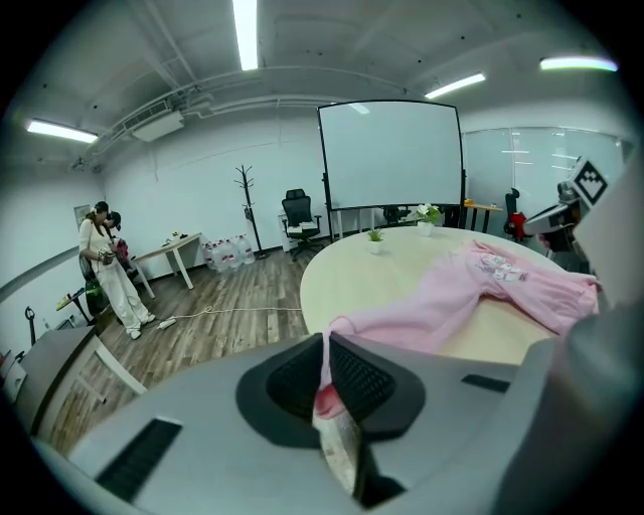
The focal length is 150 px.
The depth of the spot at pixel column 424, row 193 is 107.3 cm.
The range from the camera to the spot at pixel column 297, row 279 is 192.9 cm.
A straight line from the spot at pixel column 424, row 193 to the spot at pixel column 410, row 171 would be 22.3 cm long.
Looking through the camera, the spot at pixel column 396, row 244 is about 56.5 cm away.
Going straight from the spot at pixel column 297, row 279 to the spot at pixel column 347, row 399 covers 188.8 cm.
